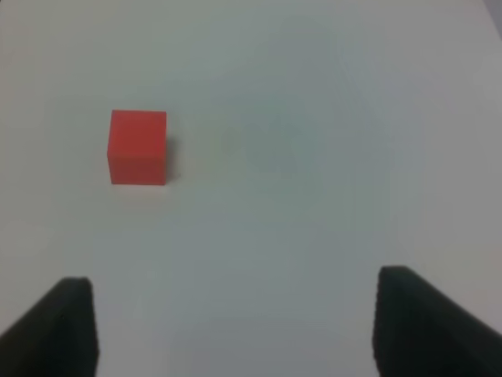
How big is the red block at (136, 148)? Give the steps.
Actual size ≈ 5.3 cm
Edges: (136, 110), (136, 183)
Size in the image = 183 - 110 = 73 px
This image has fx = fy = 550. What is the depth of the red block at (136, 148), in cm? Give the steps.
Distance = focal length · actual size / size in the image = 550 · 5.3 / 73 = 39.9 cm
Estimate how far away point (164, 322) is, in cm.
35.0
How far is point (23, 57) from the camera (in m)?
0.49
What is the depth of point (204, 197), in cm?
41.0
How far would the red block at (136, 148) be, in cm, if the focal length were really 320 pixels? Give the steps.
Distance = focal length · actual size / size in the image = 320 · 5.3 / 73 = 23.2 cm
